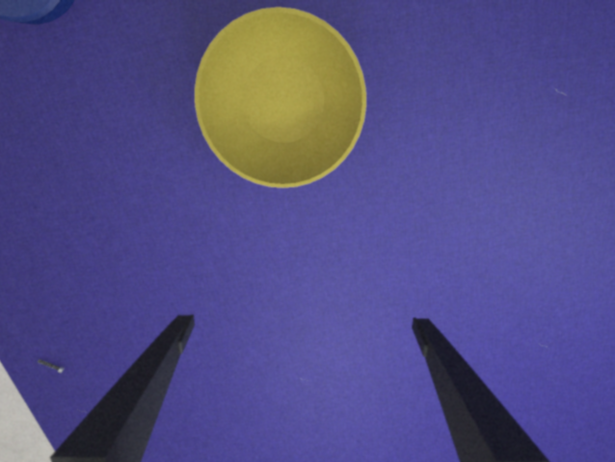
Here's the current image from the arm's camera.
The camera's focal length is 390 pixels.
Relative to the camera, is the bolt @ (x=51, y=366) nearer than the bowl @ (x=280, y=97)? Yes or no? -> No
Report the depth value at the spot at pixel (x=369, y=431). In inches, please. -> 18.3 inches
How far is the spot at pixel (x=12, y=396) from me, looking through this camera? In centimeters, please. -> 144.7 centimeters
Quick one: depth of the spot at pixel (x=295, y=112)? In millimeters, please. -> 319 millimeters
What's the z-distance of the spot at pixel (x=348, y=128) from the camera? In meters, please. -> 0.302 meters
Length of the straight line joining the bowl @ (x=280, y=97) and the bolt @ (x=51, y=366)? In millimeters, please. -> 370 millimeters
